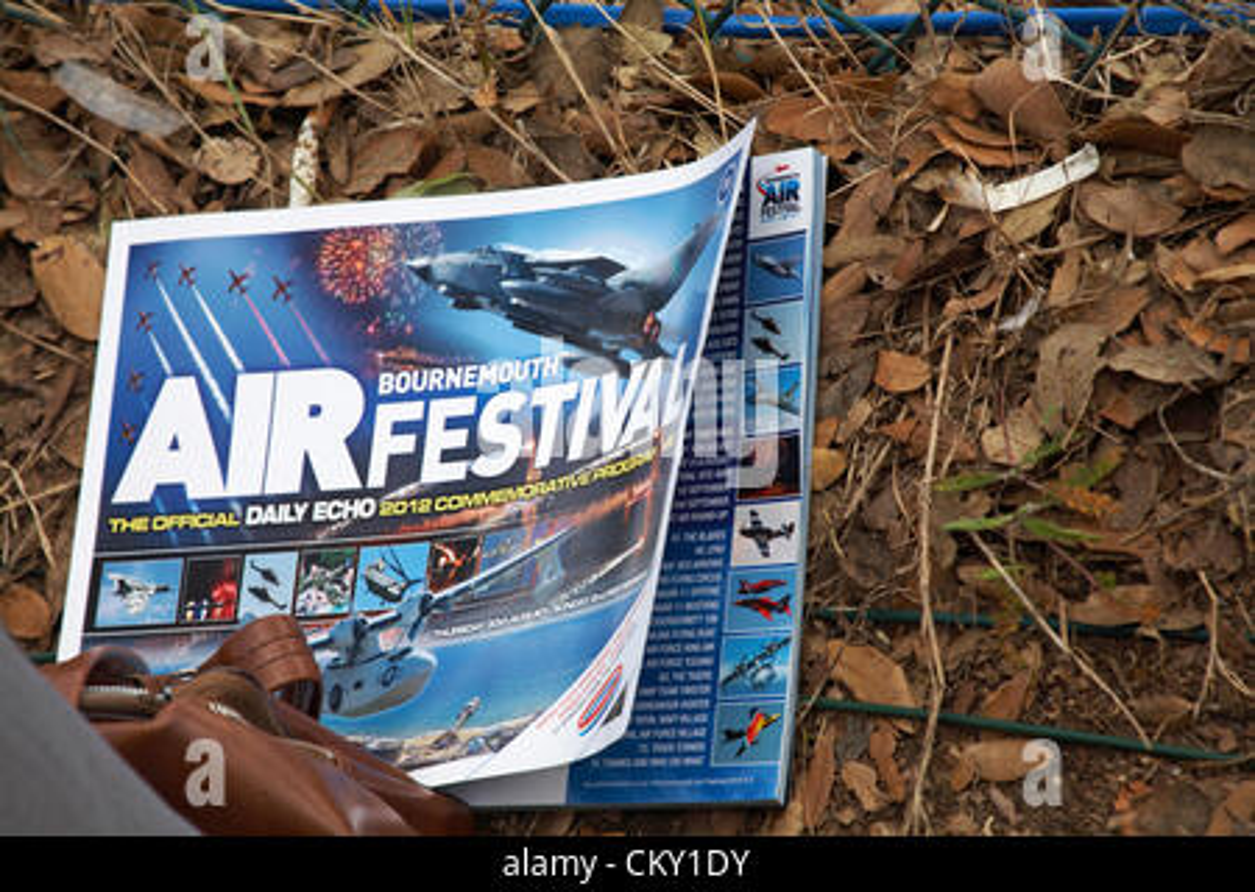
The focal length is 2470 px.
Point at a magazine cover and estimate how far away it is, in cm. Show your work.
Pixel: (405, 452)
Edges: (76, 553), (695, 363)
Size in pixels = sqrt((695 - 76)^2 + (553 - 363)^2) = 648 px
Real size: about 25.8 cm
Distance = focal length * real size / size in pixels = 2470 * 25.8 / 648 = 98.3 cm
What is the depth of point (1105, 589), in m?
0.90
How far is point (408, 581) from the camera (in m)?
0.97
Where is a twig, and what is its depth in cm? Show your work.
Pixel: (927, 600)
Edges: (916, 829), (949, 338)
Size in pixels = sqrt((949 - 916)^2 + (829 - 338)^2) = 492 px
Real size: about 17.8 cm
Distance = focal length * real size / size in pixels = 2470 * 17.8 / 492 = 89.4 cm
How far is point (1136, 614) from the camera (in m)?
0.90
